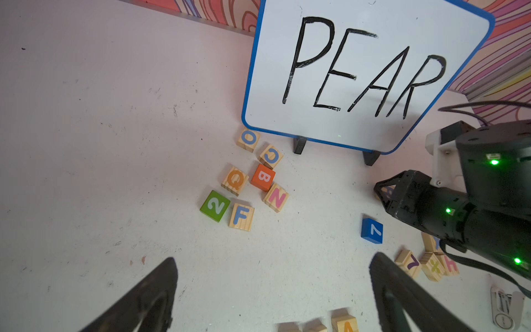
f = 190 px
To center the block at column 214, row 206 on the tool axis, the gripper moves 6.9 cm left and 7.3 cm down.
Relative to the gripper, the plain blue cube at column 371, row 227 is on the right.
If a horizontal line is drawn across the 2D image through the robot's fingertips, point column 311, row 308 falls below it.
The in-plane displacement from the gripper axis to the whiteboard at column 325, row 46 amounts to 7.6 cm right and 10.5 cm up.
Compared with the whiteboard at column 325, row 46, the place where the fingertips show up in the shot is lower.
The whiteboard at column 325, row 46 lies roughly 25.0 cm from the fingertips.
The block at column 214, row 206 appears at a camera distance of 24.9 cm.
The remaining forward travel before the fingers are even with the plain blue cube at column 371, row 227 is 16.4 cm.
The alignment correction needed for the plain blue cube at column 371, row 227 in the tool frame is 17.2 cm right and 13.7 cm down.
